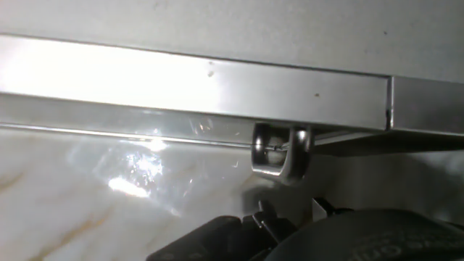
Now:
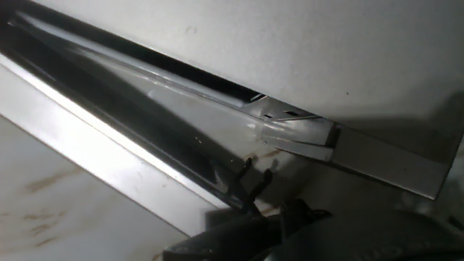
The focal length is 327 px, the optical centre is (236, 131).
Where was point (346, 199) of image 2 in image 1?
[378, 190]
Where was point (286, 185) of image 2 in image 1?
[308, 192]
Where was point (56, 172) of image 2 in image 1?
[44, 246]
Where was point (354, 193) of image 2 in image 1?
[385, 182]
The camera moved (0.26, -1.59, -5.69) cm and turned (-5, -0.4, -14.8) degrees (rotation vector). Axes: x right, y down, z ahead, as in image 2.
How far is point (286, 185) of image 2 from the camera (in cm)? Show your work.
Same point in image 1: (308, 192)
Lens distortion: small
With the camera's turn undone = (308, 192) rotated by (5, 0.4, 14.8) degrees = (295, 180)
Disparity in x = 295 - 286 = 9 px, too small to triangulate
Depth ≈ 47.7 cm
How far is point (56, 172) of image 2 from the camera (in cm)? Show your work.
Same point in image 1: (44, 246)
Lens distortion: small
With the camera's turn undone = (44, 246) rotated by (5, 0.4, 14.8) degrees = (32, 164)
Disparity in x = 32 - 56 = -24 px
Pixels from centre = 32 - 236 = -204 px
Depth = (focal length * move right - pixels from centre * move ahead) / disparity = (327 * 0.26 - (-204) * (-5.69)) / (-24) = (85.02 - 1160.76) / (-24) = -1075.74 / (-24) = 44.8 cm
